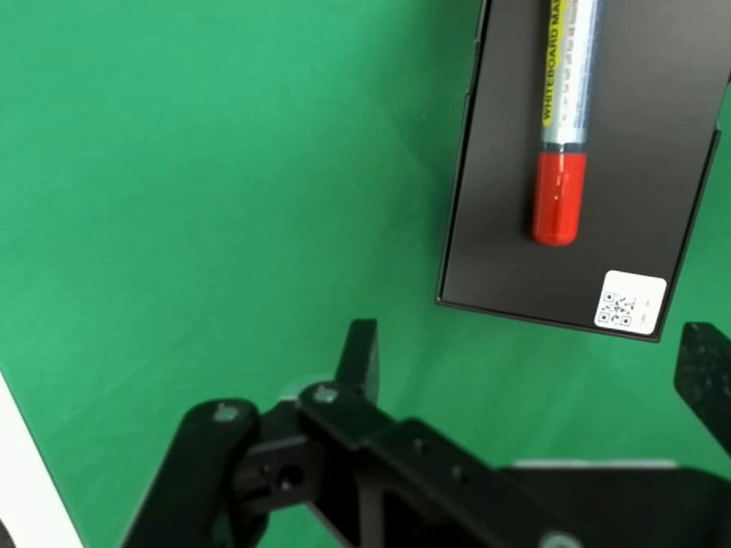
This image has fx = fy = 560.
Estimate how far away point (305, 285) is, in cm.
33.5
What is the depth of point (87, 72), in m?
0.315
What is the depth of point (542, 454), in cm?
34.7
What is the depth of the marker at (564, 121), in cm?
20.7
